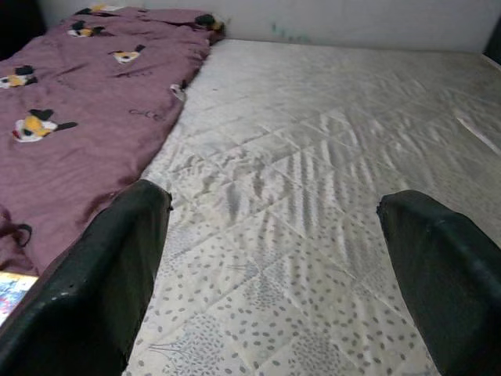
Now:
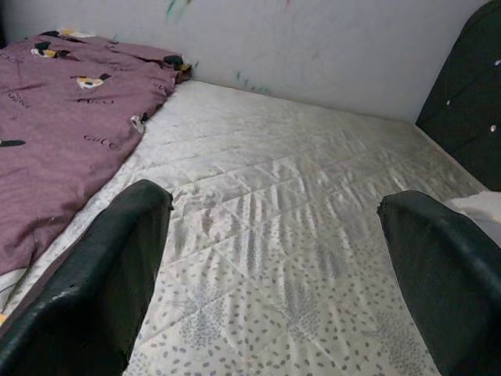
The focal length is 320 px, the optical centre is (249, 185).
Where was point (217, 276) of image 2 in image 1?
[274, 238]
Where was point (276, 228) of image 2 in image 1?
[330, 185]
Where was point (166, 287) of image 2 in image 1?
[225, 252]
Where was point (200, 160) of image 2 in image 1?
[244, 122]
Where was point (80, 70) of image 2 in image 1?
[116, 44]
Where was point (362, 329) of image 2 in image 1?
hidden
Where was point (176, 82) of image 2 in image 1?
[210, 43]
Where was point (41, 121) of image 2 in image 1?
[88, 101]
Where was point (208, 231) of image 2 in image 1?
[260, 194]
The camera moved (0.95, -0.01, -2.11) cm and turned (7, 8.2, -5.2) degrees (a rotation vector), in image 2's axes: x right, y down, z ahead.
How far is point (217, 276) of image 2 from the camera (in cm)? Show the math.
Same point in image 1: (274, 238)
Lens distortion: small
With the camera's turn undone = (274, 238) rotated by (-7, -8.2, 5.2) degrees = (221, 279)
Shift in x = 221 - 217 = 4 px, too small to triangulate
Depth by eye ~ 52.3 cm
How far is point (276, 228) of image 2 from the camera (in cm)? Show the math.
Same point in image 1: (330, 185)
Lens distortion: small
With the camera's turn undone = (330, 185) rotated by (-7, -8.2, 5.2) degrees = (281, 229)
Shift in x = 281 - 276 = 5 px, too small to triangulate
Depth by eye ~ 65.5 cm
